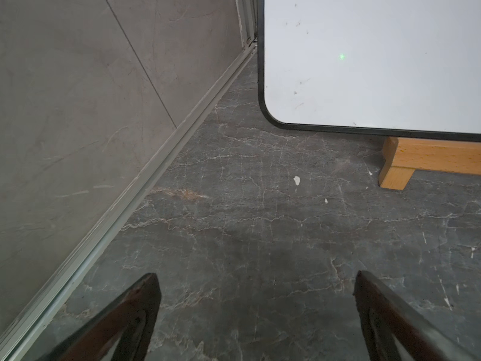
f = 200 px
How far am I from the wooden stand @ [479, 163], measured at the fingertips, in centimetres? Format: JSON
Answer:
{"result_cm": 16.2}
